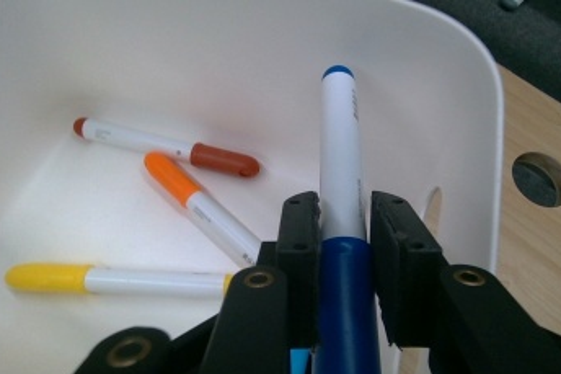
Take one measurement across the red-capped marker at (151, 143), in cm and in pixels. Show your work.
Physical span ≈ 13.5 cm
Opposite edges: (73, 124), (259, 170)
Apparent span = √((259 - 73)² + (170 - 124)²) = 192 px
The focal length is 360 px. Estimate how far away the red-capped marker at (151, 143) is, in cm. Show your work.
Distance = focal length × physical span / apparent span = 360 × 13.5 / 192 = 25.3 cm
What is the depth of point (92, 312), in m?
0.214
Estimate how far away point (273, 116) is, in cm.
22.2
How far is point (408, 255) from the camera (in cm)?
7.5
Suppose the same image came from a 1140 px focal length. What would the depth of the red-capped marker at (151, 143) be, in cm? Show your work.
Distance = focal length × physical span / apparent span = 1140 × 13.5 / 192 = 80.2 cm
